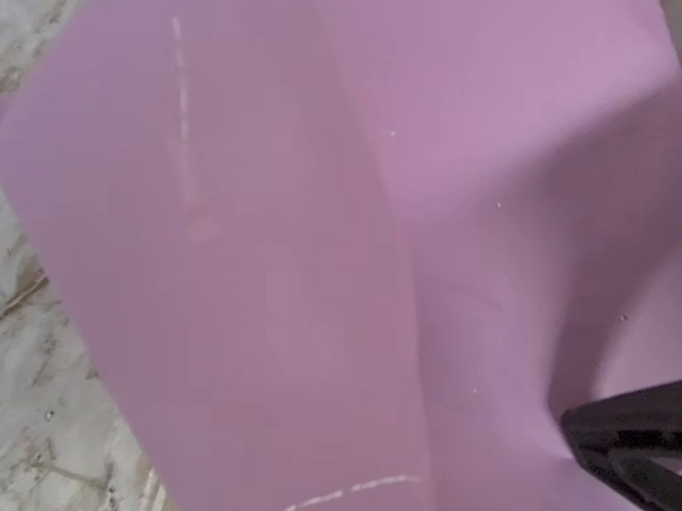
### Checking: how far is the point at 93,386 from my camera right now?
23.6 cm

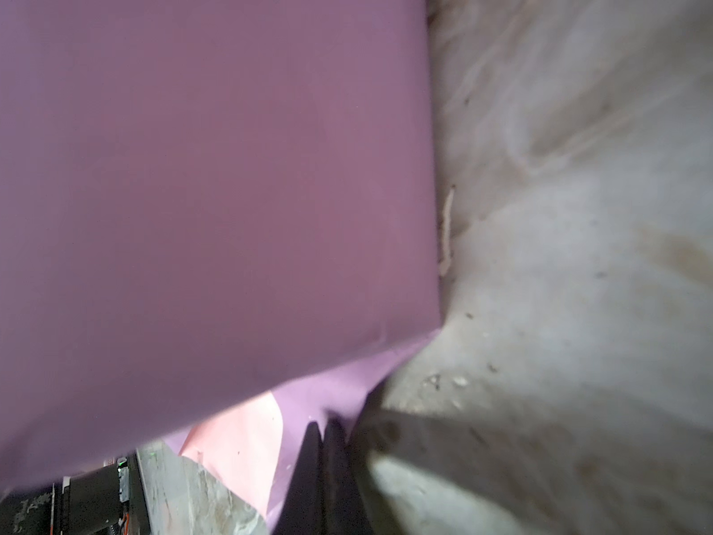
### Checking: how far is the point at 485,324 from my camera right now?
6.7 cm

